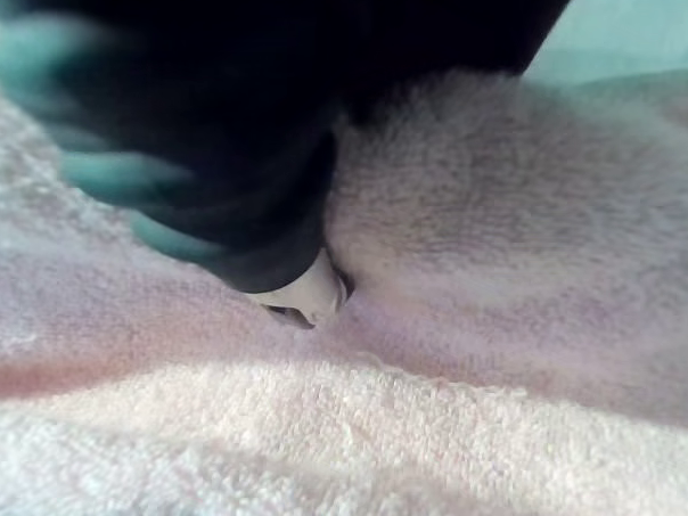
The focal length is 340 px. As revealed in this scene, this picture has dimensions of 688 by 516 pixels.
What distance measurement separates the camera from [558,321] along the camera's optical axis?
103 millimetres

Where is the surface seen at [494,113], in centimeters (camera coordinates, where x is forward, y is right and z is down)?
(7.8, 3.3, -3.2)

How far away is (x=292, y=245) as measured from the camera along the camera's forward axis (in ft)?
0.217

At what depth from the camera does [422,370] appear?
0.111 m

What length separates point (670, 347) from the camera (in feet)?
0.336

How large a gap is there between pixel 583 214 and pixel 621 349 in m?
0.049

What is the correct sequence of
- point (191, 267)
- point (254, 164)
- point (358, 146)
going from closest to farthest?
point (254, 164), point (358, 146), point (191, 267)

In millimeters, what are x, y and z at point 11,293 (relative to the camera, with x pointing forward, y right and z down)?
(100, -99, 11)

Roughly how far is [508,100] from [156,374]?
12.4cm

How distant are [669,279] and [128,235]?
14.8 cm

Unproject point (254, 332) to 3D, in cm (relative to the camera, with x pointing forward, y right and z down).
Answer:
(11.0, -2.9, 2.4)

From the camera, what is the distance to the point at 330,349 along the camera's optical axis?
0.111m

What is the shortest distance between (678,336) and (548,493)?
0.060m

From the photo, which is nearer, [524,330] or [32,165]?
[32,165]

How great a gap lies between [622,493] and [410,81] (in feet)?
0.431

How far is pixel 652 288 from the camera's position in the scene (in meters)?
0.096

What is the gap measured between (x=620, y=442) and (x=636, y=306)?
4.6 centimetres

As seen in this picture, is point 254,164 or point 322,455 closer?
point 254,164

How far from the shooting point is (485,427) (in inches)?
4.12

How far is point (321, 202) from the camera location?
0.064 metres

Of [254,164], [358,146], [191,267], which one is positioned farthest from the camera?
[191,267]

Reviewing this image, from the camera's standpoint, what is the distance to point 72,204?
89 millimetres
